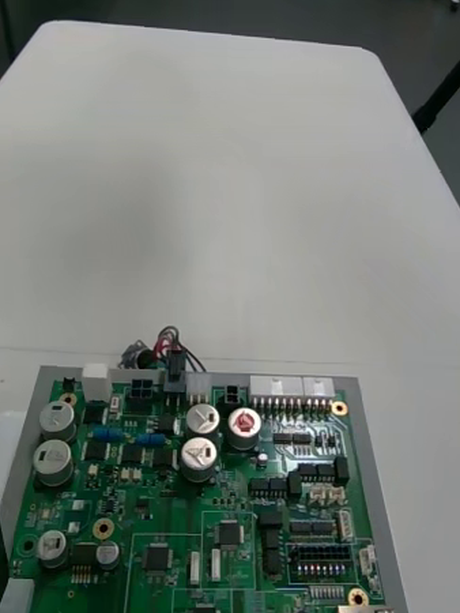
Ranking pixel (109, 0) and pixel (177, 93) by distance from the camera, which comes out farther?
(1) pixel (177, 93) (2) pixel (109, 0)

2

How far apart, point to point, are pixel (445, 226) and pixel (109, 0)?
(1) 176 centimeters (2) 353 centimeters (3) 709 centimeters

2

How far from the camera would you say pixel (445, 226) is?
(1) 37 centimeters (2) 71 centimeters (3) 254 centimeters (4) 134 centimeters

2

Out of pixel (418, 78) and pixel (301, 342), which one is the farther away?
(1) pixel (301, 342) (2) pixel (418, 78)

2

